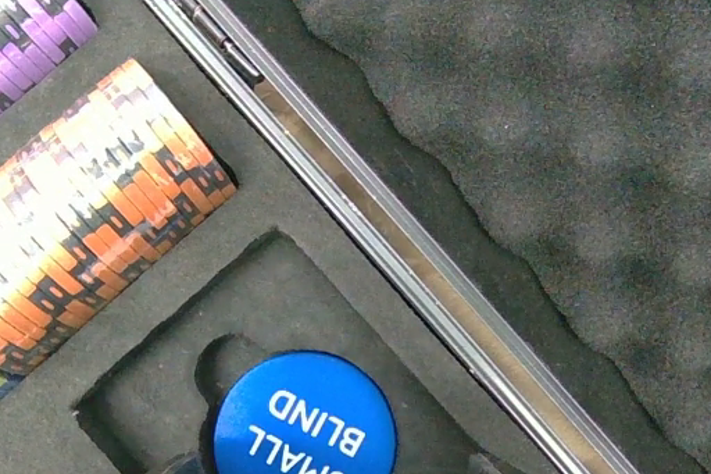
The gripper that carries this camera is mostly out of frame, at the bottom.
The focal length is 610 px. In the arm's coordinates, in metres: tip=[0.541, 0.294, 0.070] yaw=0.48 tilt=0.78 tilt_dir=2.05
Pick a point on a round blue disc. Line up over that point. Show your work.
Round blue disc: at (306, 439)
Going straight down, the gripper lands at: (334, 454)
Offset right in the picture ≈ -0.007 m
Offset up in the picture ≈ 0.004 m
Picture right, in the arm's axes = (cos(yaw), sin(yaw)) = (cos(0.48), sin(0.48)) = (0.887, 0.462)
Picture up, in the arm's axes = (-sin(yaw), cos(yaw)) = (-0.462, 0.887)
Move = offset right · picture right + offset up · picture up = -0.007 · (0.887, 0.462) + 0.004 · (-0.462, 0.887) = (-0.008, 0.000) m
Target = tip + move = (0.541, 0.294) + (-0.008, 0.000) = (0.533, 0.294) m
Distance to move = √((-0.008)² + 0.000²) = 0.008 m
Lined up already (within 0.02 m)? 0.008 < 0.02, so yes
